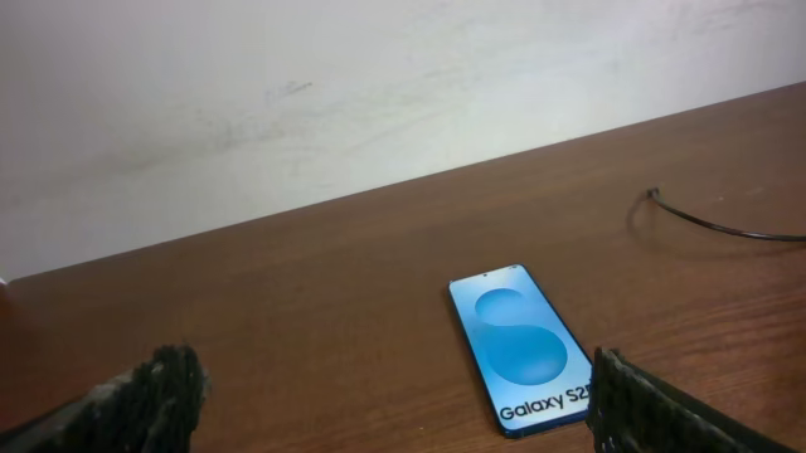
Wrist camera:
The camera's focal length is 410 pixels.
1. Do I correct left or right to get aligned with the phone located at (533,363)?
Right.
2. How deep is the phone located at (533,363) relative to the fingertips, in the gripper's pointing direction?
14.8 centimeters.
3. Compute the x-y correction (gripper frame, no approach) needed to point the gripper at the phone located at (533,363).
9.3 centimeters right; 14.3 centimeters down.
